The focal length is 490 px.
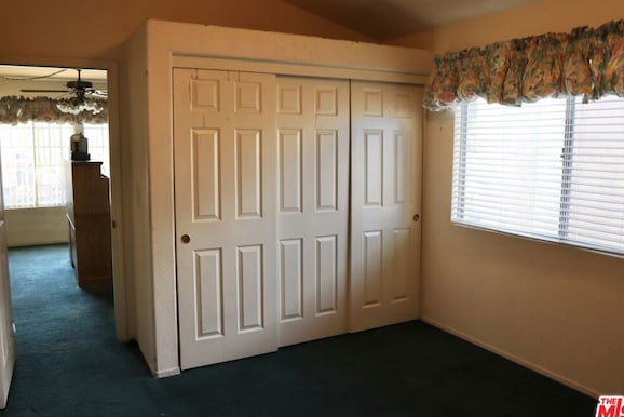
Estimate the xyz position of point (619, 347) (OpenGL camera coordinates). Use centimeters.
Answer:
(171, -77, -277)

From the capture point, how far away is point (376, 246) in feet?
12.7

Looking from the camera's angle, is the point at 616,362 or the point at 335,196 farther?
the point at 335,196

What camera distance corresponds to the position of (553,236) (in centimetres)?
302

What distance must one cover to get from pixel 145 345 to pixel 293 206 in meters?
1.40

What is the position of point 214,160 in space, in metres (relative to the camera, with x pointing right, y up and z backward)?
(-0.63, 0.31, -3.16)

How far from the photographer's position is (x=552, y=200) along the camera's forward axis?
3.03 m

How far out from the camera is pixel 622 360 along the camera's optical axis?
2.76m

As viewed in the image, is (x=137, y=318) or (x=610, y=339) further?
(x=137, y=318)

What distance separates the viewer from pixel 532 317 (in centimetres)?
322

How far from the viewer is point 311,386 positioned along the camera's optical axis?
301cm

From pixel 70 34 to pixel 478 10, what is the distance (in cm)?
279

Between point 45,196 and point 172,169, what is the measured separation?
17.9 ft

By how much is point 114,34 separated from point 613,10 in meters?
3.11

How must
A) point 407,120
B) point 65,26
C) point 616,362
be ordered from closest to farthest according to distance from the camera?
point 616,362 < point 65,26 < point 407,120

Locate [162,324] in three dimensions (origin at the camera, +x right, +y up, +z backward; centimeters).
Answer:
(-94, -73, -308)

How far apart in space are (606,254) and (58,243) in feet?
23.7

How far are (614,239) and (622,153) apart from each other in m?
0.46

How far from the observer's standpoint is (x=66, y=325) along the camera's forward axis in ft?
13.1

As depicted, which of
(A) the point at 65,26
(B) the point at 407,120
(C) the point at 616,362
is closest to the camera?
(C) the point at 616,362

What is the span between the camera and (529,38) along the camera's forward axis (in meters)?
2.90

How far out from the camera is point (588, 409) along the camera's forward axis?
2.78 metres

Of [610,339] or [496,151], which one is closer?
[610,339]
